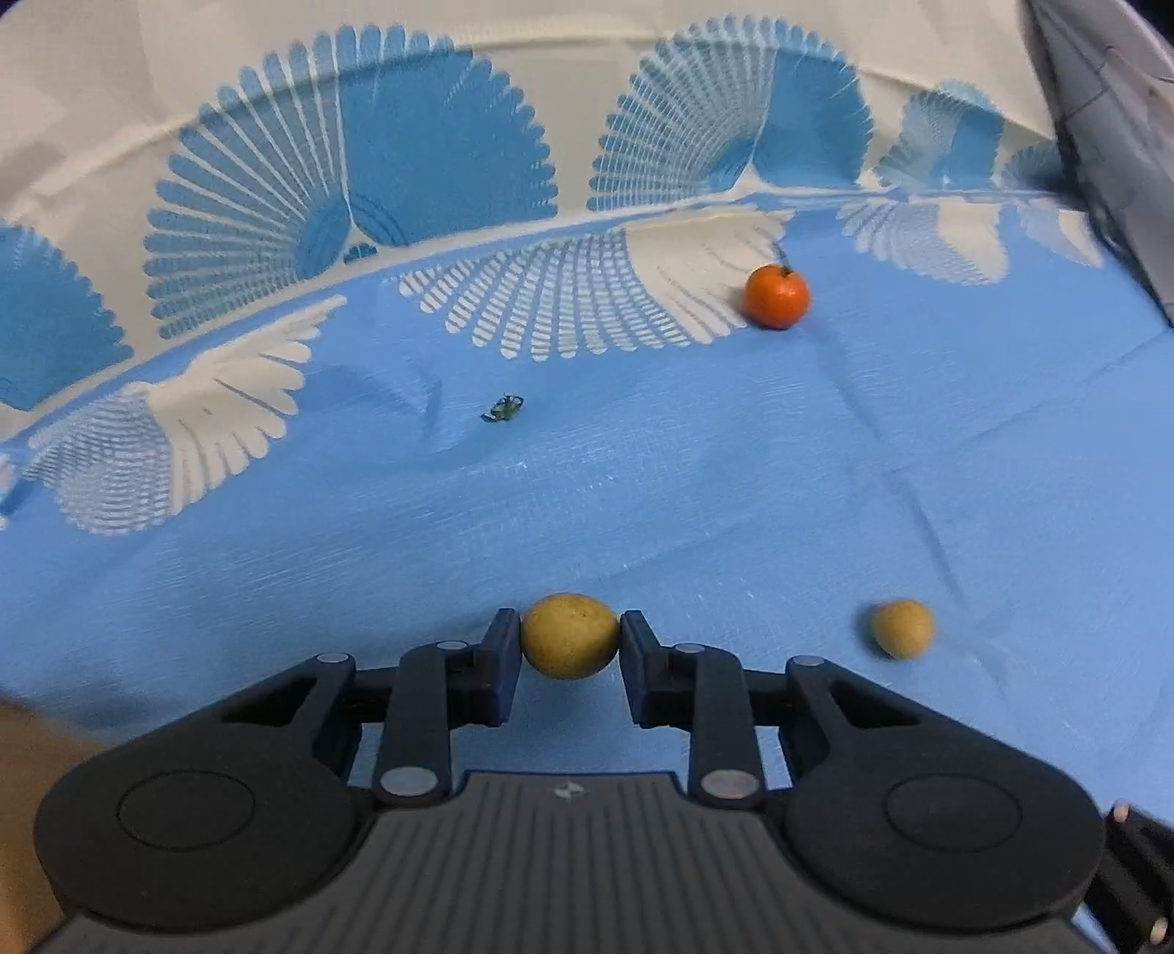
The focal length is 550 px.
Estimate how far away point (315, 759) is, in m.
0.061
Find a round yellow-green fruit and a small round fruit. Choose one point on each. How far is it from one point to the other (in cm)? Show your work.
Round yellow-green fruit: at (569, 630), depth: about 14.0 cm
Small round fruit: at (776, 296), depth: about 26.9 cm
Difference in the image plane: about 18.1 cm
Depth difference = 26.9 - 14.0 = 12.9 cm
Total distance = sqrt(difference in the image plane^2 + depth difference^2) = sqrt(18.1^2 + 12.9^2) = 22.2 cm
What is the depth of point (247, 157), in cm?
22.4
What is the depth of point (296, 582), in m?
0.209
